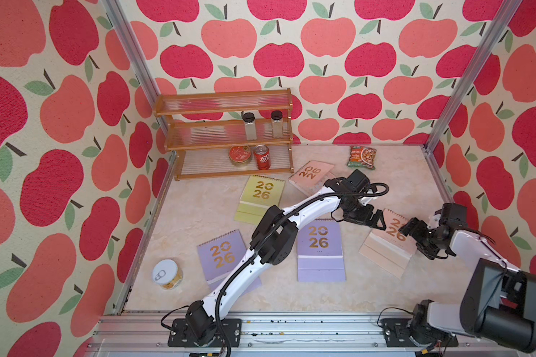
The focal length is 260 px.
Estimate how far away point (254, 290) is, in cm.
83.3
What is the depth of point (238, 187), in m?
1.083
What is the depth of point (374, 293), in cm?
82.7
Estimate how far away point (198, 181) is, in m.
1.101
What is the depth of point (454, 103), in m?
1.066
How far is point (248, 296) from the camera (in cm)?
81.9
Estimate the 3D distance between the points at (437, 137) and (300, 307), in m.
0.939
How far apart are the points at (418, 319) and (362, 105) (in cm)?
78.7
